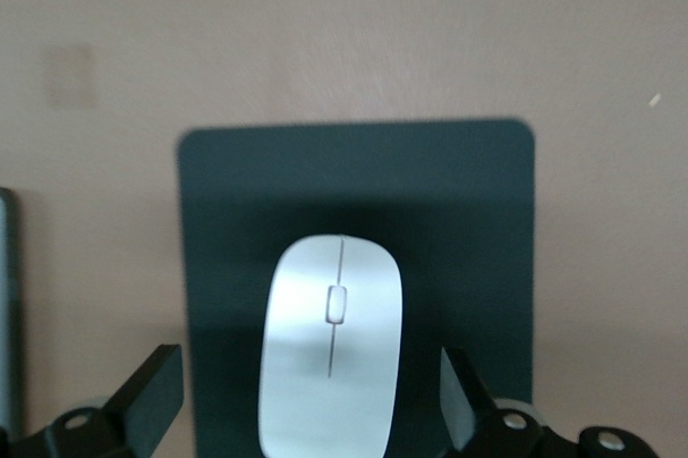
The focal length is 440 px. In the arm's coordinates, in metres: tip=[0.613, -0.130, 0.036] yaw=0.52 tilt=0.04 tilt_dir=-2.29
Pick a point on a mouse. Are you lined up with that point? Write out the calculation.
Mouse: at (332, 328)
Going straight down, the gripper lands at: (316, 338)
Offset right in the image ~ 0.007 m
Offset up in the image ~ 0.004 m
Image right, in the arm's axes = (cos(yaw), sin(yaw)) = (cos(0.52), sin(0.52)) = (0.868, 0.497)
Image up, in the arm's axes = (-sin(yaw), cos(yaw)) = (-0.497, 0.868)
Move = offset right * image right + offset up * image up = 0.007 * (0.868, 0.497) + 0.004 * (-0.497, 0.868) = (0.004, 0.007) m
Goal = tip + move = (0.613, -0.130) + (0.004, 0.007) = (0.617, -0.123) m
Distance to move = sqrt(0.004**2 + 0.007**2) = 0.008 m
Lined up (within 0.02 m)? 0.008 < 0.02, so yes
